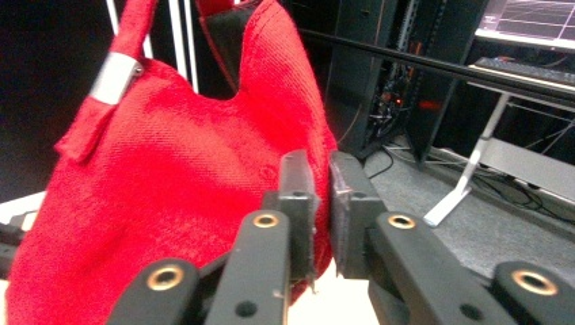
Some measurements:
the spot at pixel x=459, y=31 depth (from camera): 142 centimeters
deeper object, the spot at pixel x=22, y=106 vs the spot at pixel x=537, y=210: the spot at pixel x=537, y=210
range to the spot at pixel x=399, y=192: 168 centimeters
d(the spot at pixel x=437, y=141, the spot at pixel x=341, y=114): 86 centimeters
